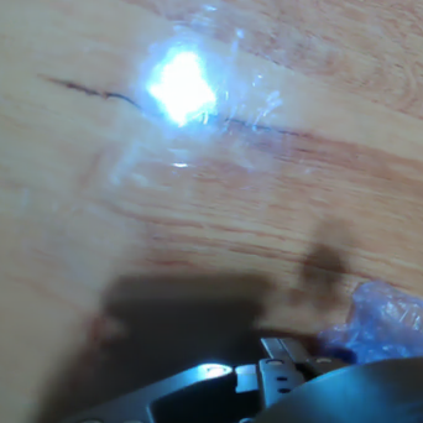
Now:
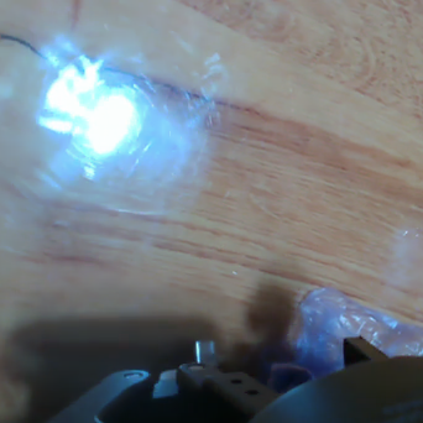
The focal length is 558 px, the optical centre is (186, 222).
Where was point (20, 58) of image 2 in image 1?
[122, 110]
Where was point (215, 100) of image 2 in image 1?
[277, 130]
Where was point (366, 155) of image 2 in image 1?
[409, 166]
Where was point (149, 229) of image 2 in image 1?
[226, 237]
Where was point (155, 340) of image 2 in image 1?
[235, 323]
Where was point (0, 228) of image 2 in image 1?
[114, 241]
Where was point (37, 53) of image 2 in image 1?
[135, 105]
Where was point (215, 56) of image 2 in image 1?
[276, 92]
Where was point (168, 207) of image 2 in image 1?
[241, 218]
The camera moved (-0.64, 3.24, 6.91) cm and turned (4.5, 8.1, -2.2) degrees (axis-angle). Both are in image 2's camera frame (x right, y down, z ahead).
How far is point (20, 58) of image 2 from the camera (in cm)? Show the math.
Same point in image 1: (122, 110)
Lens distortion: small
Corrected for the turn = (122, 110) rotated by (-4.5, -8.1, 2.2) degrees = (45, 149)
Disparity in y = 149 - 58 = 91 px
Pixels from centre = 149 - 222 = -73 px
Depth = (focal length * move down - pixels from centre * move ahead) / disparity = (558 * 3.24 - (-73) * 6.91) / 91 = (1807.92 - (-504.43)) / 91 = 2312.35 / 91 = 25.4 cm
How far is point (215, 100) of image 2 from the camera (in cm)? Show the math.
Same point in image 1: (277, 130)
Lens distortion: small
Corrected for the turn = (277, 130) rotated by (-4.5, -8.1, 2.2) degrees = (199, 177)
Disparity in y = 177 - 100 = 77 px
Pixels from centre = 177 - 222 = -45 px
Depth = (focal length * move down - pixels from centre * move ahead) / disparity = (558 * 3.24 - (-45) * 6.91) / 77 = (1807.92 - (-310.95)) / 77 = 2118.87 / 77 = 27.5 cm
